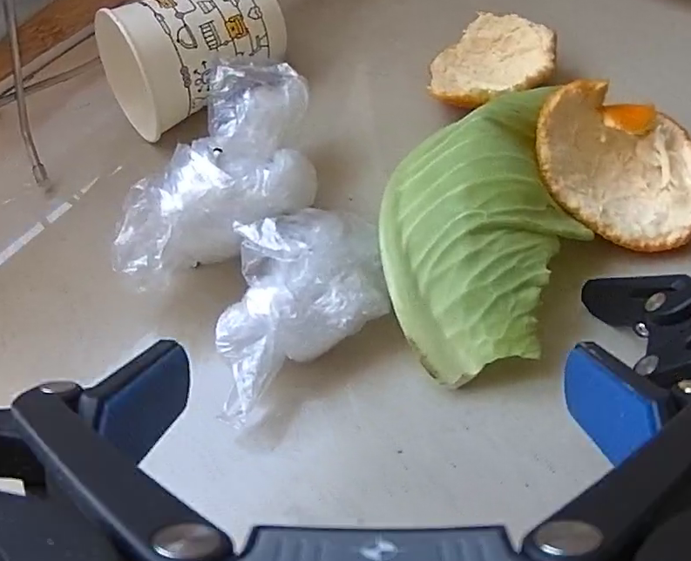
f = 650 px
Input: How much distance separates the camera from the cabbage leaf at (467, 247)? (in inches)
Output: Somewhere near 8 in.
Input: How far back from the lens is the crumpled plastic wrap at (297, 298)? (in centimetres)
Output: Close to 21 cm.
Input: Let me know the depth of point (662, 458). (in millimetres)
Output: About 76 mm from the camera.
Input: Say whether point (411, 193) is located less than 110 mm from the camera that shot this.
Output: No.
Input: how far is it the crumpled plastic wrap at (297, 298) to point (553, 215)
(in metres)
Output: It comes to 0.09 m.
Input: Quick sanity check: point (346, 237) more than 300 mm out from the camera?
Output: No.
